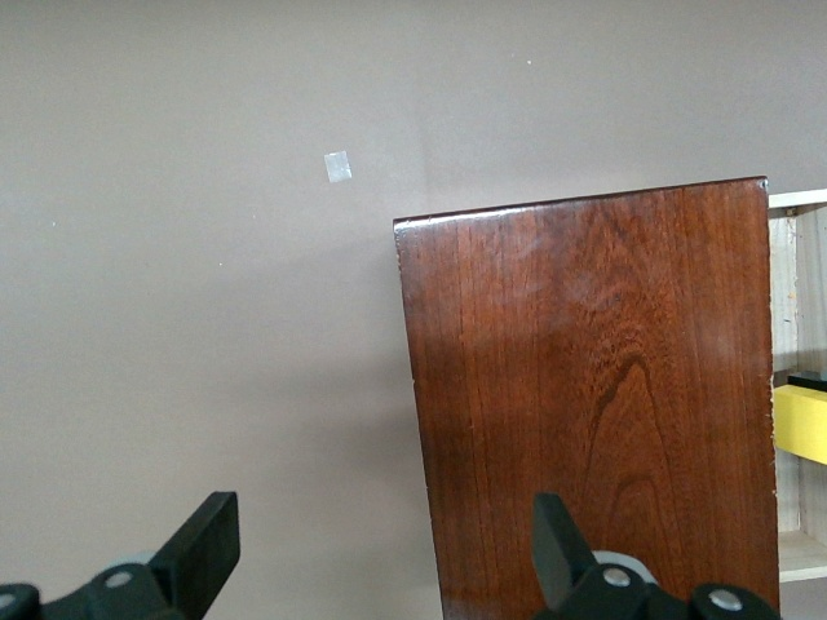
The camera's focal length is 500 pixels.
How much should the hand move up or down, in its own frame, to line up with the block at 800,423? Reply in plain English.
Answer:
The TCP, moving up or down in the gripper's frame to center on the block at 800,423, needs to go 0.045 meters down.
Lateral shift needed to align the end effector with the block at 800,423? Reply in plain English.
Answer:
The TCP must translate sideways to align with the block at 800,423, by 0.319 meters to the right.
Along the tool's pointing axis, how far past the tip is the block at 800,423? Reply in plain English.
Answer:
Moving straight along its axis, the tool tip reaches the level of the block at 800,423 after 0.234 meters.
